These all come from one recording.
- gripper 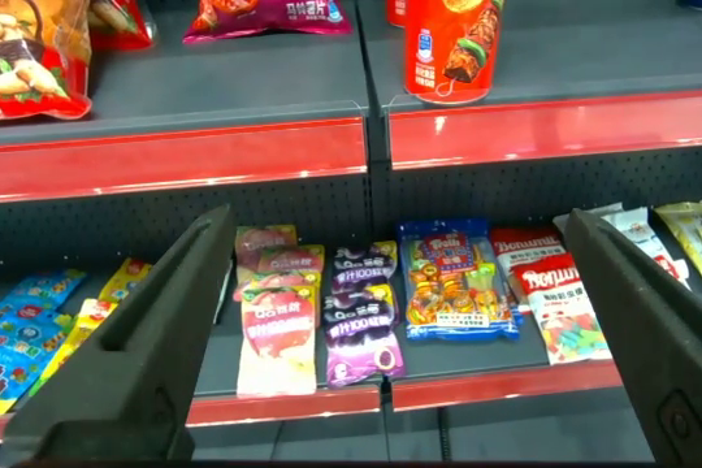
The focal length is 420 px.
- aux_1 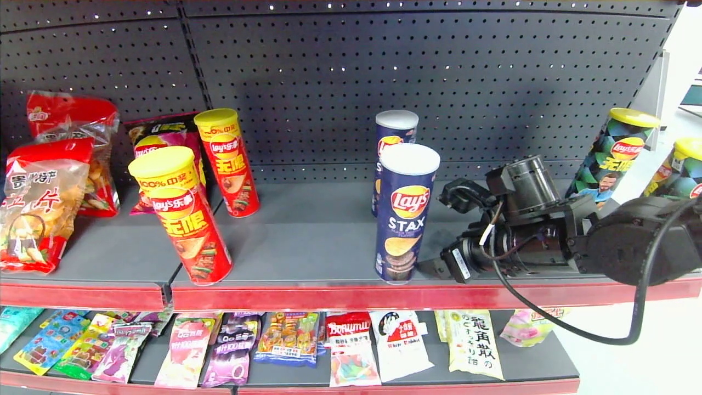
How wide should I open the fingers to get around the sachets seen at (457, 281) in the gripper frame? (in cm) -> 15.4
